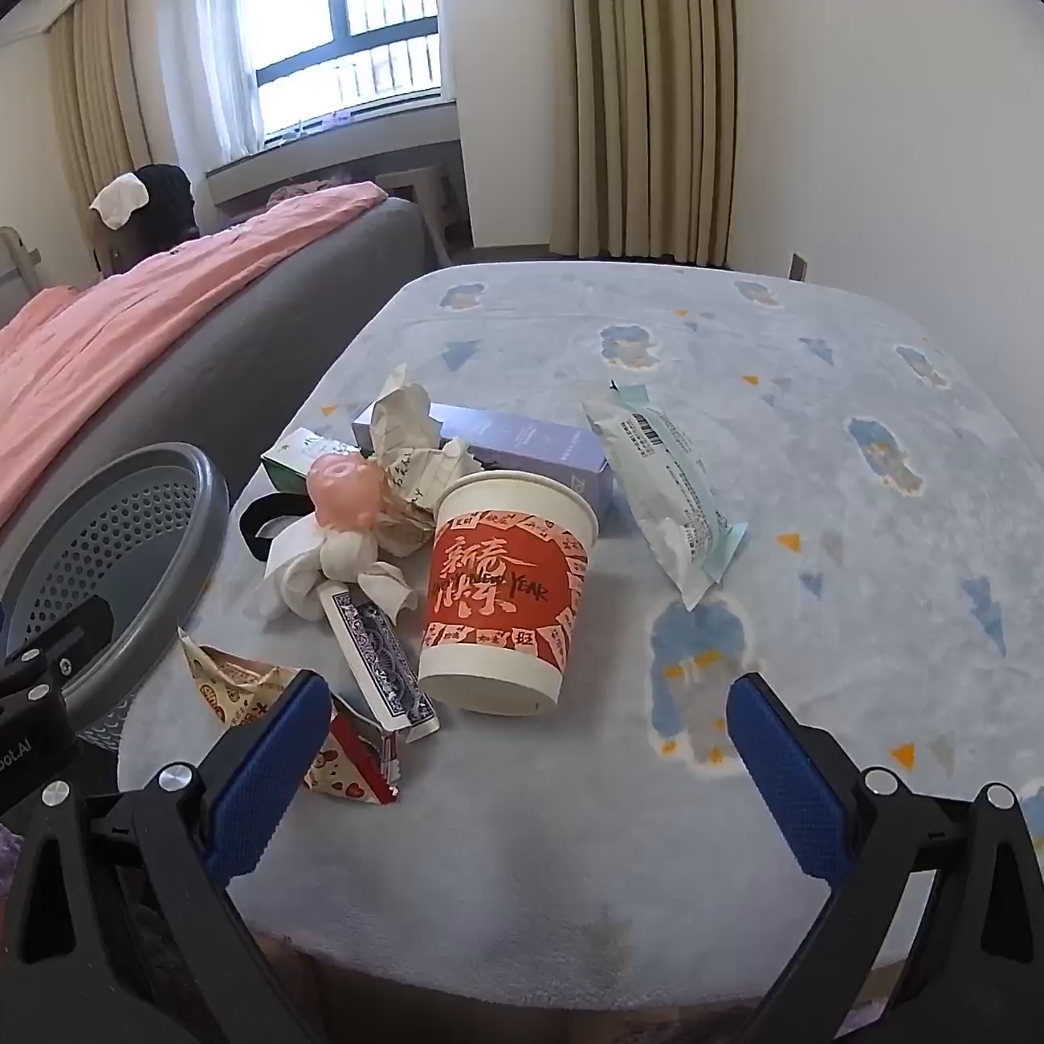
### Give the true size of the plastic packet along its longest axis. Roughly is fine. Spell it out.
One hundred four millimetres

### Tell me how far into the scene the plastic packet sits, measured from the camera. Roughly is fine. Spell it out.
Two hundred fourteen millimetres

